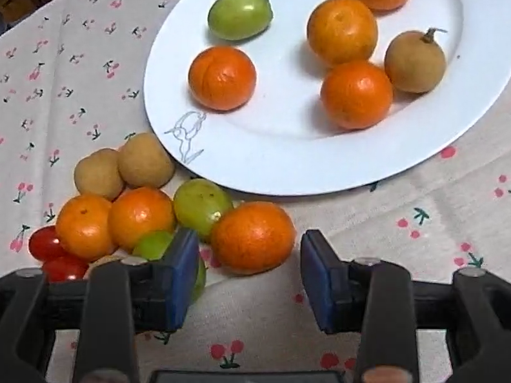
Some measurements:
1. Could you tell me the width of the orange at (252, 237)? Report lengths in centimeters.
Best guess: 3.3 cm.
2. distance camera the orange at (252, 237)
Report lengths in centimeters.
Its depth is about 17.2 cm.
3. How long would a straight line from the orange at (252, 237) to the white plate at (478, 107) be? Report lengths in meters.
Roughly 0.102 m.
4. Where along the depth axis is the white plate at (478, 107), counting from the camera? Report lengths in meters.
0.176 m, roughly.
